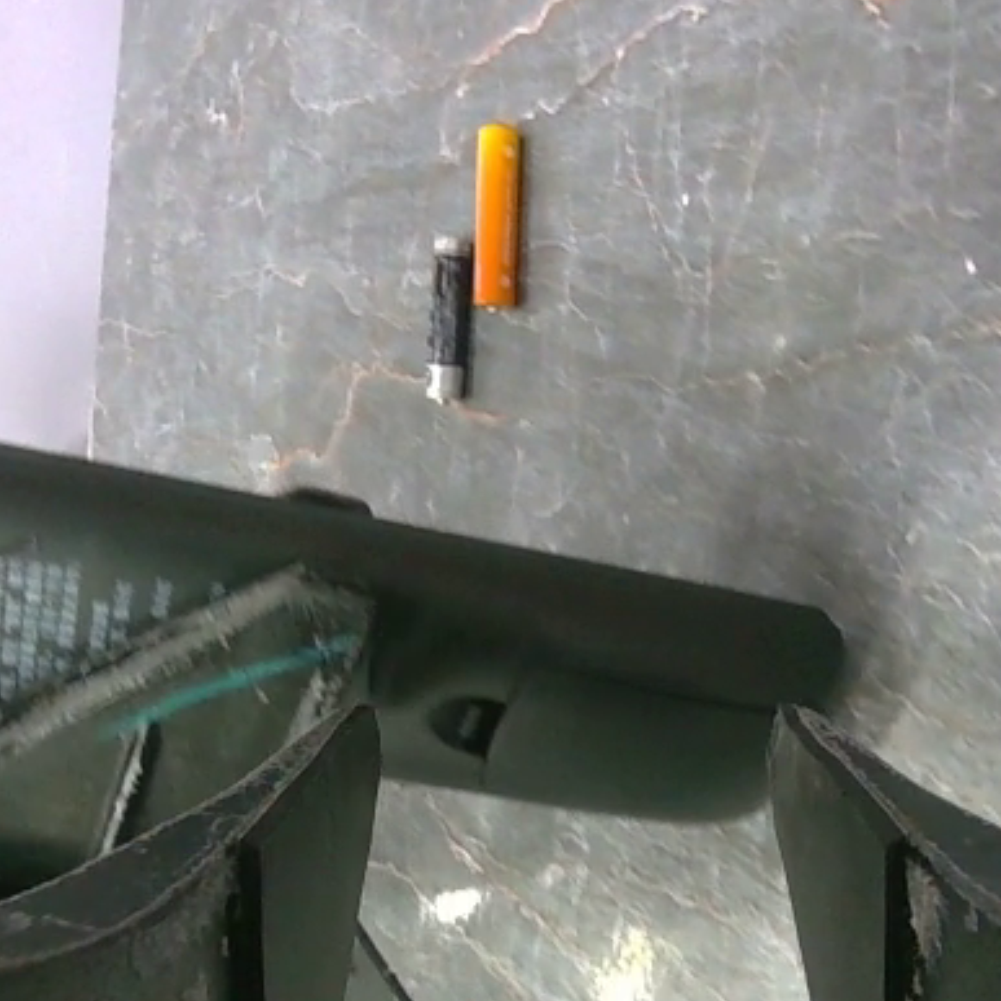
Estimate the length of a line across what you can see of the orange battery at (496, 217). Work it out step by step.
True size: about 4.3 cm
Endpoints: (495, 306), (499, 125)
Size in pixels = sqrt((499 - 495)^2 + (306 - 125)^2) = 181 px
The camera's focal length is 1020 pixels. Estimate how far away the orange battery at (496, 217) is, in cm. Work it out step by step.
Distance from the camera = focal length * true size / size in pixels = 1020 * 4.3 / 181 = 24.2 cm
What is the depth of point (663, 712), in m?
0.169
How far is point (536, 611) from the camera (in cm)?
16.0
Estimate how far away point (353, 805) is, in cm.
13.3
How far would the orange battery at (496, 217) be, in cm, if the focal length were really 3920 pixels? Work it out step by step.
Distance from the camera = focal length * true size / size in pixels = 3920 * 4.3 / 181 = 93.1 cm
